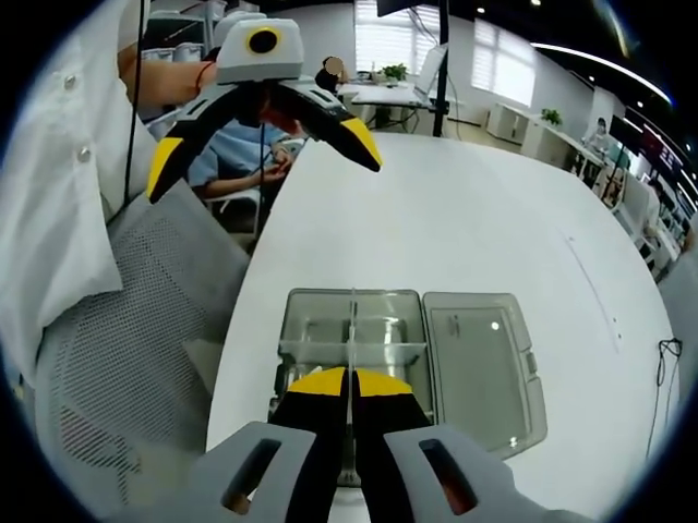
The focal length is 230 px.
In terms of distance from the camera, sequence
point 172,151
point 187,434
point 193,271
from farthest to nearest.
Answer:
point 193,271, point 187,434, point 172,151

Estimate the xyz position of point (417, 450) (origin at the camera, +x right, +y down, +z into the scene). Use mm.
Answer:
(19, 51, 47)

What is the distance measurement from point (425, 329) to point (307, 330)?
114 millimetres

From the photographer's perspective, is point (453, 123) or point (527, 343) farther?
point (453, 123)

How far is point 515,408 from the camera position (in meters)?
0.13

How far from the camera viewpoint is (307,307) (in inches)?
8.24

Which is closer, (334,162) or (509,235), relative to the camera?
(509,235)

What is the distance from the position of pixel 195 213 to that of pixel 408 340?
26.8cm

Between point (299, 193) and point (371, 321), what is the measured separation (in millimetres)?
276

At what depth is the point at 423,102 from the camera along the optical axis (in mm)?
582

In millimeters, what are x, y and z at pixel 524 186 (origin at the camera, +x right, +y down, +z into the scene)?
(442, -204, 436)

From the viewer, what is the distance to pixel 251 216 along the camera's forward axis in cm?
91.4

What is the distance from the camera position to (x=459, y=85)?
3116 mm

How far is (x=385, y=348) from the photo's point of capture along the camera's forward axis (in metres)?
0.16

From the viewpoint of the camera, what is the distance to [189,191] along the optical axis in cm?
20.9

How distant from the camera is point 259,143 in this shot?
82.9 cm

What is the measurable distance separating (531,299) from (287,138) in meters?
1.17

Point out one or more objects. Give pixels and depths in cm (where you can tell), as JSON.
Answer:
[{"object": "tray", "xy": [291, 327], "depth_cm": 18.8}, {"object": "thin clear divider", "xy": [351, 327]}, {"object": "mesh chair", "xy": [143, 327]}]
